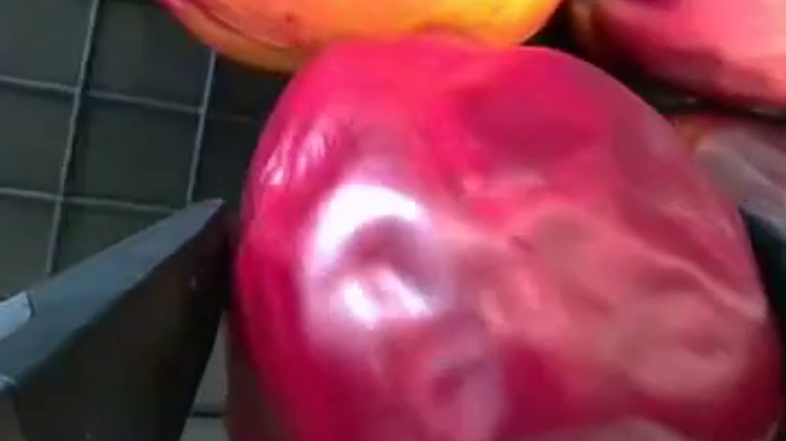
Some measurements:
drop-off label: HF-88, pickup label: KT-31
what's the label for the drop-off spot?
HF-88

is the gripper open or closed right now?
open, jaws apart

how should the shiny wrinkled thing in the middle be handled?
gently, without squeezing hard

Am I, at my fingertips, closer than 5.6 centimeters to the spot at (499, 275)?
yes

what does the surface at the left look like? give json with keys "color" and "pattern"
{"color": "dark gray", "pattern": "grid of lighter lines"}

